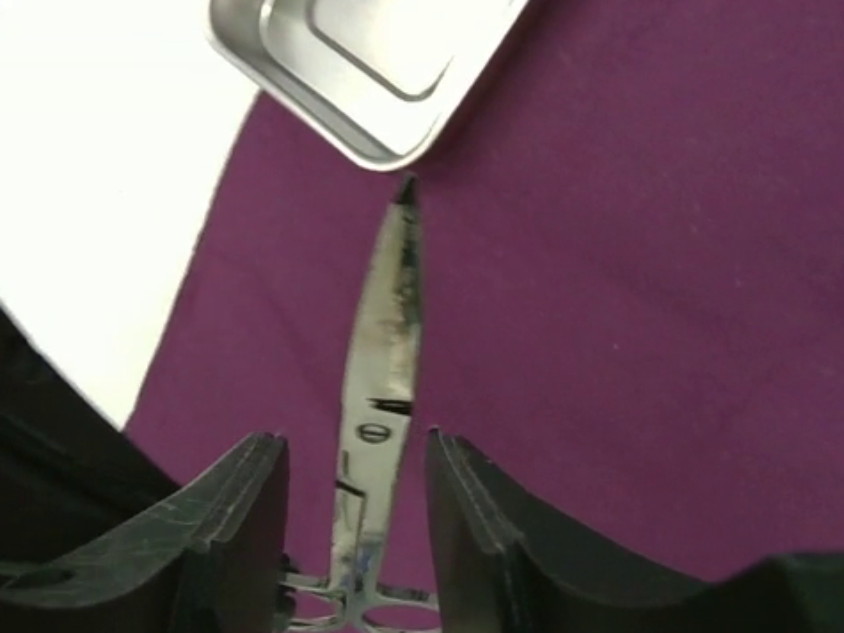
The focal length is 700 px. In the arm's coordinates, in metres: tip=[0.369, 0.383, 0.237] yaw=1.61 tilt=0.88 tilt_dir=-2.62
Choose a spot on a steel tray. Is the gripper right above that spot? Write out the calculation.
Steel tray: at (397, 16)
Going straight down, the gripper lands at: (573, 342)
Offset right in the picture ≈ -0.095 m
Offset up in the picture ≈ 0.167 m
Picture right, in the arm's axes = (cos(yaw), sin(yaw)) = (cos(1.61), sin(1.61)) = (-0.039, 0.999)
Picture up, in the arm's axes = (-sin(yaw), cos(yaw)) = (-0.999, -0.039)
Move = offset right * picture right + offset up * picture up = -0.095 * (-0.039, 0.999) + 0.167 * (-0.999, -0.039) = (-0.163, -0.101) m
Target = tip + move = (0.369, 0.383) + (-0.163, -0.101) = (0.206, 0.282) m
Length of the move = sqrt((-0.163)^2 + (-0.101)^2) = 0.192 m
Lined up (within 0.02 m)? 0.192 >= 0.02, so no
